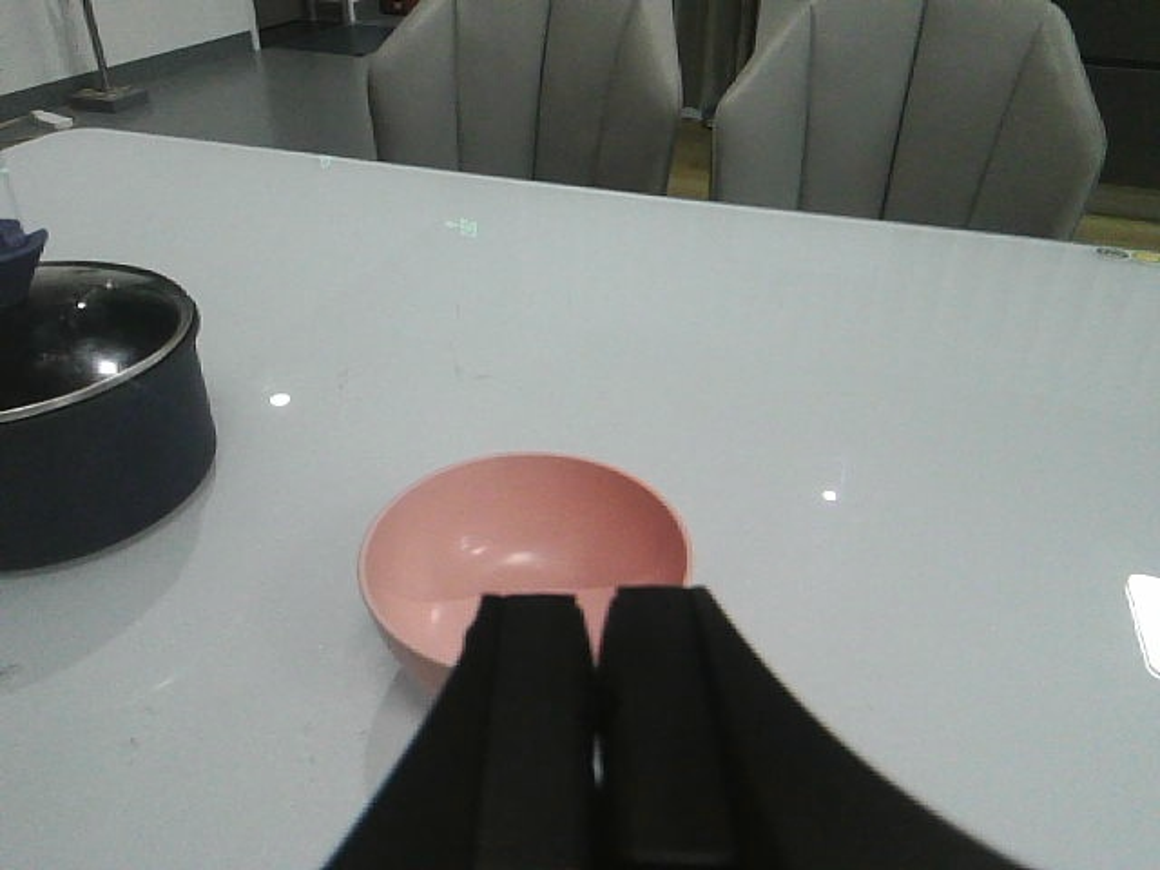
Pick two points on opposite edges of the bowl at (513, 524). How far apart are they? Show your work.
Real span ≈ 13.3 cm
Opposite edges: (363, 592), (682, 523)
Apparent span = sqrt((682 - 363)^2 + (592 - 523)^2) = 326 px
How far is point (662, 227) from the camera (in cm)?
81.8
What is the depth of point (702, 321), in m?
0.660
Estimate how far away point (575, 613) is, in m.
0.106
